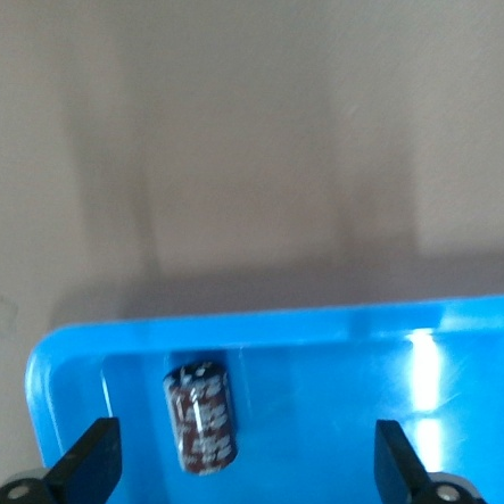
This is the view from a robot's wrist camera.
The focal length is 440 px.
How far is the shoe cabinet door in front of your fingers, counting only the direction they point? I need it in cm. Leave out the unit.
shoe cabinet door not visible
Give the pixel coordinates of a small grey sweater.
not found
